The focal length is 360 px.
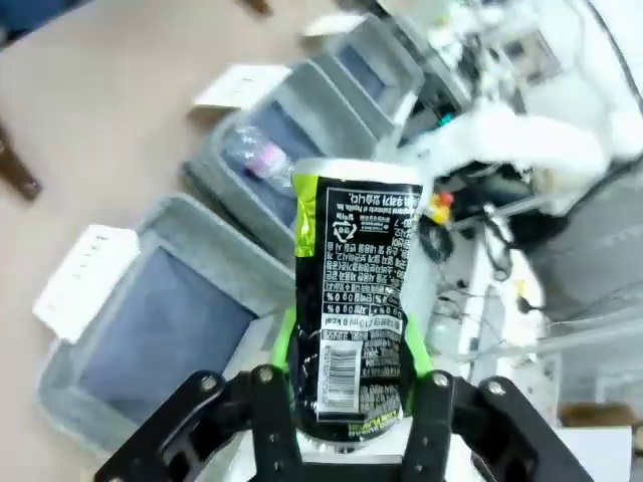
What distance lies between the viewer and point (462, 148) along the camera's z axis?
809 millimetres

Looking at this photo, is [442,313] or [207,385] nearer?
[207,385]

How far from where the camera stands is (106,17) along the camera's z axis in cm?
43.4

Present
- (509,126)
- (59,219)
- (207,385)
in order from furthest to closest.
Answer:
(509,126)
(59,219)
(207,385)

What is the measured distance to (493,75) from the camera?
6.727 feet

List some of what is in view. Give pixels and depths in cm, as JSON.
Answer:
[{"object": "black can", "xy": [357, 291], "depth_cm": 13.2}]

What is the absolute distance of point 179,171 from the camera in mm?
487

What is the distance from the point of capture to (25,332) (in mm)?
309

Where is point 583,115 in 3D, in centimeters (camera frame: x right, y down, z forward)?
(227.2, -113.5, 244.3)

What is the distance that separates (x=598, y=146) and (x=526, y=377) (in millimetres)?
749

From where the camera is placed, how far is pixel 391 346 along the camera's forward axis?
0.135 metres

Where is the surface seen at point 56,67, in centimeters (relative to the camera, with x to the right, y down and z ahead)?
(-38.0, -25.6, 37.7)

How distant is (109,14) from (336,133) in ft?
1.543

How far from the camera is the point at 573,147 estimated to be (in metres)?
0.650

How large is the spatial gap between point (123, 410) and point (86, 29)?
55.2 centimetres

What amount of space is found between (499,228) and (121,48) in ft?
4.065

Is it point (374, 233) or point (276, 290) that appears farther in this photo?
point (276, 290)

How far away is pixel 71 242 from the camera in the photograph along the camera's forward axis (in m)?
0.371
